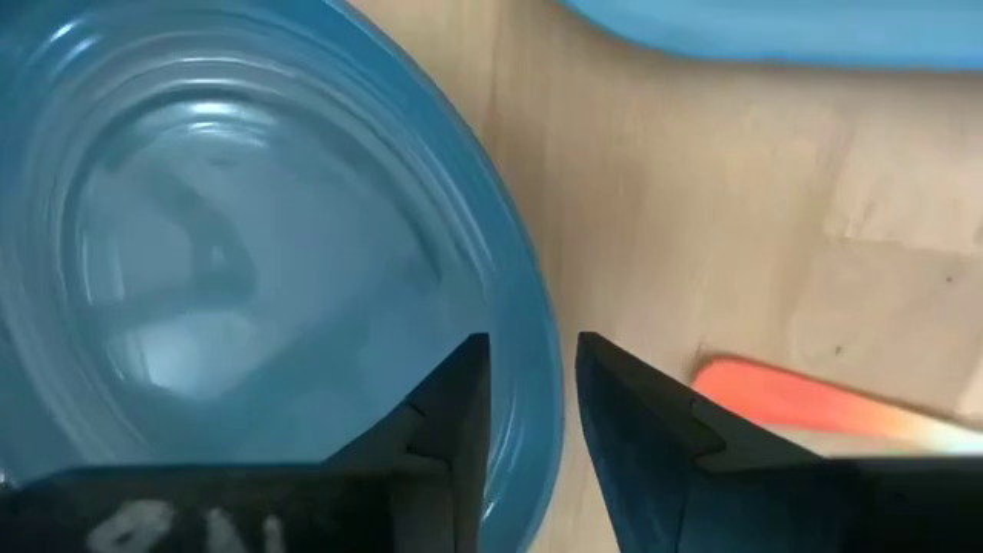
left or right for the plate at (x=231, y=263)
left
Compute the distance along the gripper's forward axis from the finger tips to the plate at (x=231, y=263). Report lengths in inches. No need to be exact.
3 inches
